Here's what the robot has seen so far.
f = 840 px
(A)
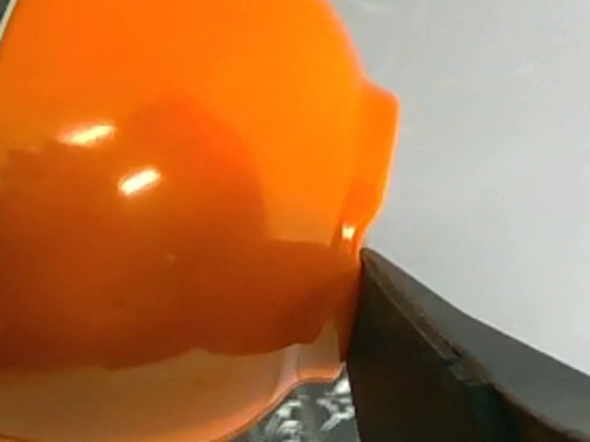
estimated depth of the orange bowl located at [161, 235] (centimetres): 10.9
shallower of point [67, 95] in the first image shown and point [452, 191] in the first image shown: point [67, 95] in the first image shown
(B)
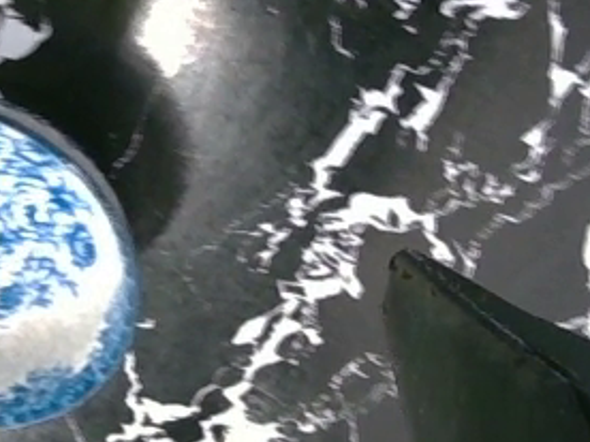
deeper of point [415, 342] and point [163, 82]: point [163, 82]
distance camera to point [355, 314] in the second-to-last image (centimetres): 13.8
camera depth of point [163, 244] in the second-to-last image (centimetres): 11.0
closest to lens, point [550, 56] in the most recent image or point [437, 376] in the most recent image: point [437, 376] in the most recent image
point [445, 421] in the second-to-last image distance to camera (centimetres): 9.7
